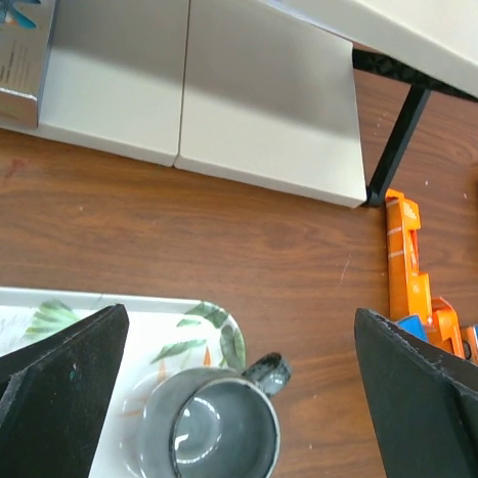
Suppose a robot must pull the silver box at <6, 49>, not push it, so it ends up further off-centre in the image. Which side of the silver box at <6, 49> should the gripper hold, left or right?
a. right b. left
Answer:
b
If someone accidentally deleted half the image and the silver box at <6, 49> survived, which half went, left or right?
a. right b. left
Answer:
a
